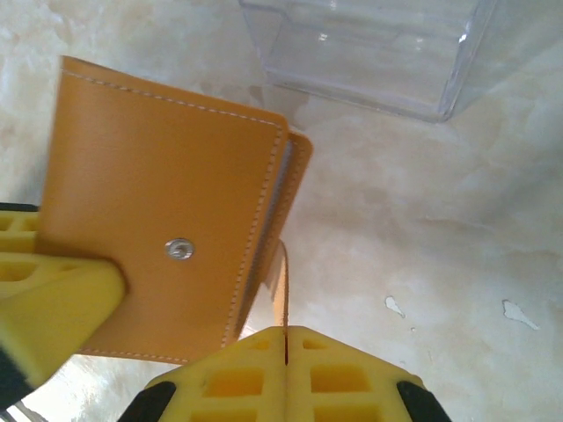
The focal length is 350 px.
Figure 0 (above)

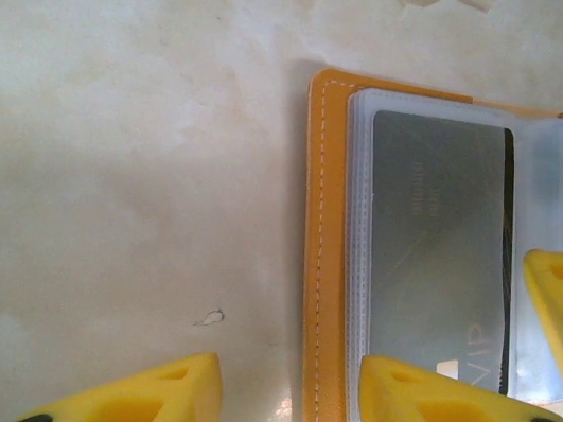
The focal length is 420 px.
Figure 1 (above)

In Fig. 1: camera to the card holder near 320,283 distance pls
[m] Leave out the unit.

0.108

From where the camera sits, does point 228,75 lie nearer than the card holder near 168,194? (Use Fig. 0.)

No.

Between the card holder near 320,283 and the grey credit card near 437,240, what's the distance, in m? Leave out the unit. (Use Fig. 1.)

0.036

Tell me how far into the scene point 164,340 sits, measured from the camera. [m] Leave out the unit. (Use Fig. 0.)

0.131

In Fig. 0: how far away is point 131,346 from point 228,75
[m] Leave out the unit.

0.163

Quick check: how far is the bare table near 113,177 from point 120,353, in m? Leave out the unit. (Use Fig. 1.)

0.041

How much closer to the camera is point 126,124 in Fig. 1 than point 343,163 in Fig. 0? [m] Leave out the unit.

0.087

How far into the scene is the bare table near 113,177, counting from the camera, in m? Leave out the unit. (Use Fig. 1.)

0.098

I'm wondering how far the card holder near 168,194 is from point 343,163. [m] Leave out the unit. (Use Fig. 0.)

0.105

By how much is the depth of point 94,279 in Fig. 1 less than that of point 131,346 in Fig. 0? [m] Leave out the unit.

0.035

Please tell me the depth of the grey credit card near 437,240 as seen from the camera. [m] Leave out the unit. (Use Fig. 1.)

0.117

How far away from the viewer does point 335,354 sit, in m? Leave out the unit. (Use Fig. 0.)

0.074

